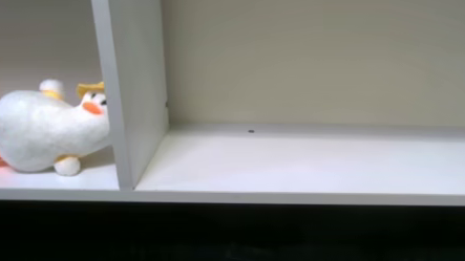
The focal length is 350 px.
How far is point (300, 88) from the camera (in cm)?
46.5
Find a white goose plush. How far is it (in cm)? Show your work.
Pixel: (45, 131)
Edges: (21, 171), (22, 92)
Size in the image = sqrt((22 - 21)^2 + (171 - 92)^2) = 79 px
True size ≈ 7.8 cm
Distance = focal length * true size / size in the image = 350 * 7.8 / 79 = 34.6 cm
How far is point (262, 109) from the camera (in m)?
0.48
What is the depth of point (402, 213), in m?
0.47
